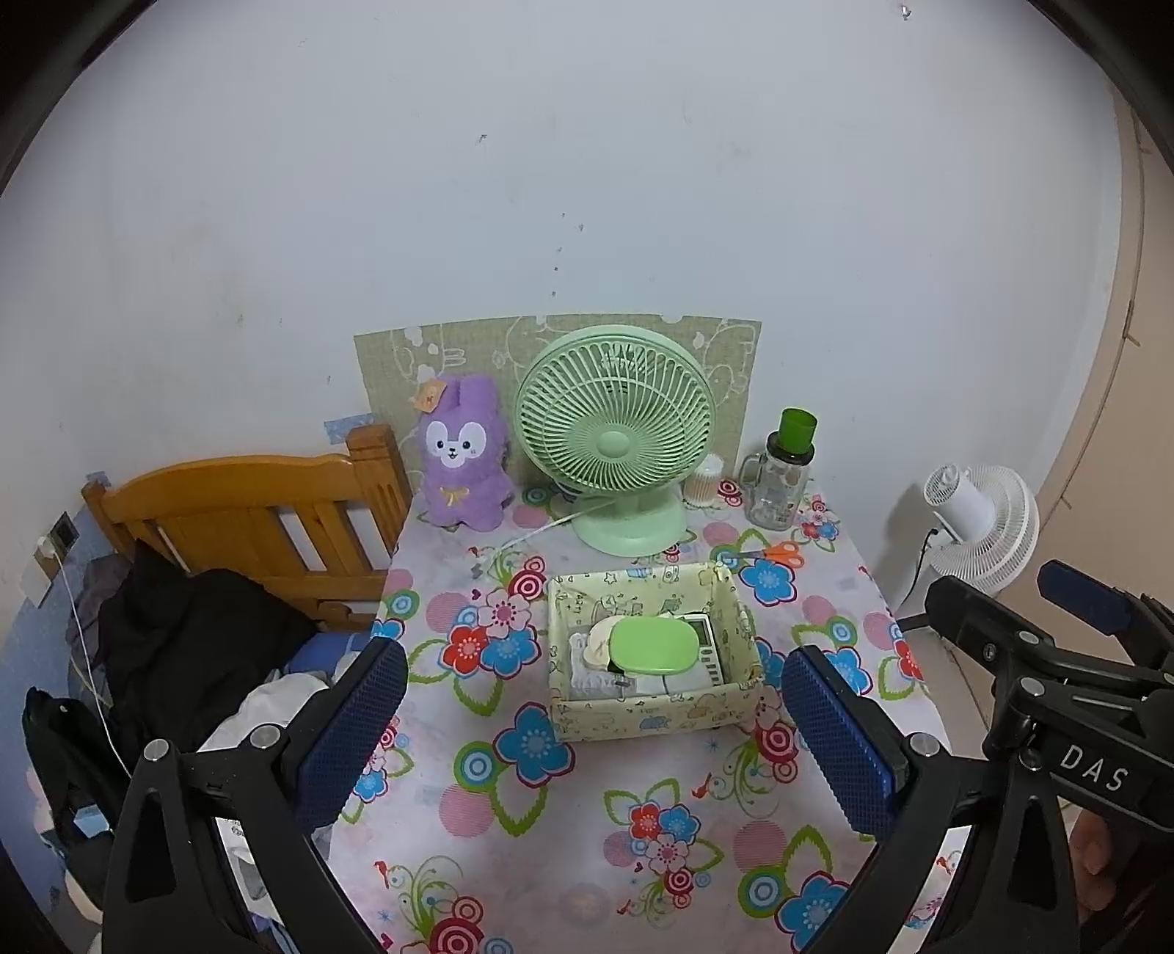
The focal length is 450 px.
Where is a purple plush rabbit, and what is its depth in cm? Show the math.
Pixel: (462, 435)
Opposite edges: (461, 376), (470, 527)
Apparent span = sqrt((470 - 461)**2 + (527 - 376)**2) = 151 px
Real span ~ 22.1 cm
Distance from the camera = focal length * real span / apparent span = 450 * 22.1 / 151 = 65.9 cm
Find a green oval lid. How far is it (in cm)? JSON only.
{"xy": [646, 643], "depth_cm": 44.8}
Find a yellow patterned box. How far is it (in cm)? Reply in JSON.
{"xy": [690, 588], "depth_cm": 49.6}
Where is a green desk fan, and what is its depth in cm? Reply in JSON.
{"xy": [613, 412], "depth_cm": 43.2}
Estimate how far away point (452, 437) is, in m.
0.601
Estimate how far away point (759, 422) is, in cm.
70.9
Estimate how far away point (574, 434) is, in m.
0.461
